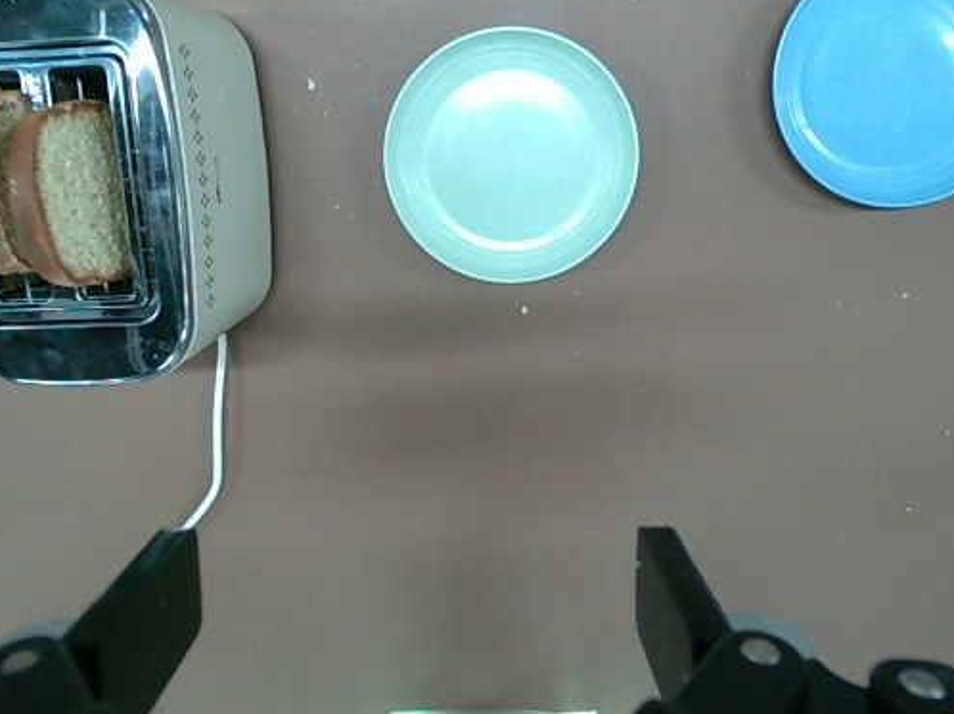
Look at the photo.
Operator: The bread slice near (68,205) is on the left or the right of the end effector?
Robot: Going by the photo, left.
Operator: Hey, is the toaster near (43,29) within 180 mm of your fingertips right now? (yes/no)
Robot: No
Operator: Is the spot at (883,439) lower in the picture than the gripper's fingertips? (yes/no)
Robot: No.
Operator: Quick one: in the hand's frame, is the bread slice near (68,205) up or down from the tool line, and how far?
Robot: You'd move 0.072 m up.
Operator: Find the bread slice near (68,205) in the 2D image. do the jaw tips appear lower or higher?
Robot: The jaw tips are lower in the 2D image.
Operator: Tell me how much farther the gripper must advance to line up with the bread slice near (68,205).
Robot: Something like 0.254 m.
